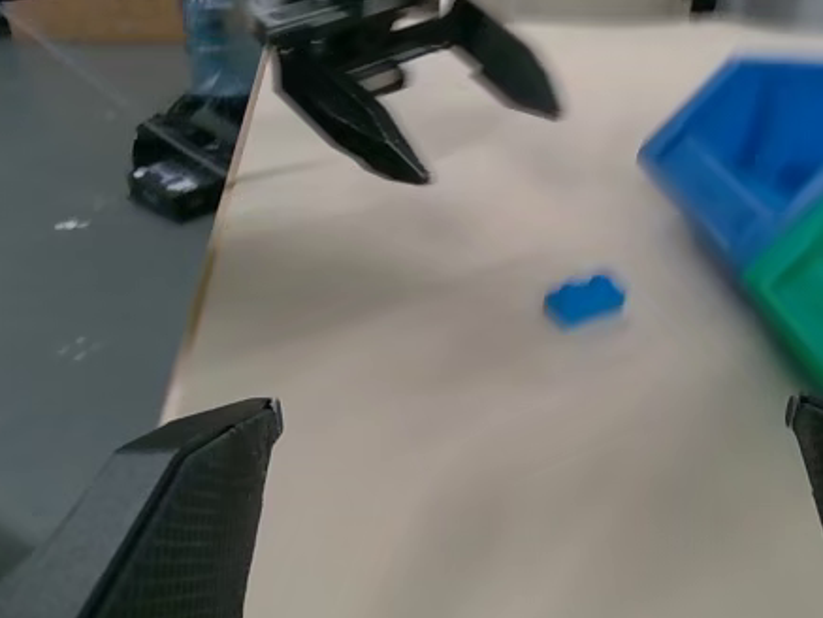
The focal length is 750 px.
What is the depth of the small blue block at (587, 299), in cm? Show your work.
Actual span ≈ 3.3 cm
Endpoints: (546, 313), (621, 288)
Span in pixels = √((621 - 546)² + (313 - 288)²) = 79 px
Distance = focal length · actual span / span in pixels = 750 · 3.3 / 79 = 31.3 cm
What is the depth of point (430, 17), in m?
0.317
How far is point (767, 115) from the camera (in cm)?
36.5
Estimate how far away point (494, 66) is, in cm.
30.7
